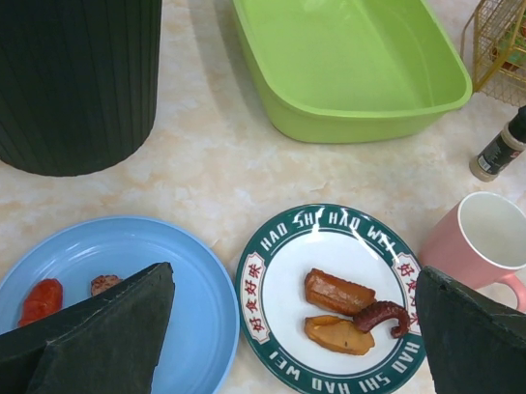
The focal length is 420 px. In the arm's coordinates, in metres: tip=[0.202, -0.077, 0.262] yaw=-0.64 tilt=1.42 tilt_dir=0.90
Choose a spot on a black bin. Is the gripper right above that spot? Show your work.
Black bin: pixel (37, 58)
Going straight down, the gripper lands at: (227, 391)
Offset right in the image: about -0.162 m
Offset up in the image: about 0.185 m
Image right, in the arm's axes = (cos(yaw), sin(yaw)) = (cos(-0.64), sin(-0.64)) = (0.802, -0.597)
Image up, in the arm's axes = (-sin(yaw), cos(yaw)) = (0.597, 0.802)
Move = offset right * image right + offset up * image up = -0.162 * (0.802, -0.597) + 0.185 * (0.597, 0.802) = (-0.019, 0.245) m
Goal = tip + move = (0.202, -0.077) + (-0.019, 0.245) = (0.183, 0.168) m
Length of the move = sqrt((-0.019)^2 + 0.245^2) = 0.246 m
Lined up (within 0.02 m)? 0.246 >= 0.02, so no
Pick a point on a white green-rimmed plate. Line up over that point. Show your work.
White green-rimmed plate: pixel (324, 237)
Going straight down, the gripper lands at: (227, 391)
Offset right in the image: about 0.089 m
Offset up in the image: about 0.158 m
Image right, in the arm's axes = (cos(yaw), sin(yaw)) = (cos(-0.64), sin(-0.64)) = (0.802, -0.597)
Image up, in the arm's axes = (-sin(yaw), cos(yaw)) = (0.597, 0.802)
Move = offset right * image right + offset up * image up = 0.089 * (0.802, -0.597) + 0.158 * (0.597, 0.802) = (0.166, 0.074) m
Goal = tip + move = (0.202, -0.077) + (0.166, 0.074) = (0.368, -0.003) m
Length of the move = sqrt(0.166^2 + 0.074^2) = 0.182 m
Lined up before moving (within 0.02 m)? 0.182 >= 0.02, so no
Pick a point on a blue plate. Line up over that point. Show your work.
Blue plate: pixel (110, 245)
Going straight down, the gripper lands at: (227, 391)
Offset right in the image: about -0.119 m
Offset up in the image: about 0.120 m
Image right, in the arm's axes = (cos(yaw), sin(yaw)) = (cos(-0.64), sin(-0.64)) = (0.802, -0.597)
Image up, in the arm's axes = (-sin(yaw), cos(yaw)) = (0.597, 0.802)
Move = offset right * image right + offset up * image up = -0.119 * (0.802, -0.597) + 0.120 * (0.597, 0.802) = (-0.024, 0.167) m
Goal = tip + move = (0.202, -0.077) + (-0.024, 0.167) = (0.178, 0.090) m
Length of the move = sqrt((-0.024)^2 + 0.167^2) = 0.169 m
Lined up before moving (within 0.02 m)? 0.169 >= 0.02, so no
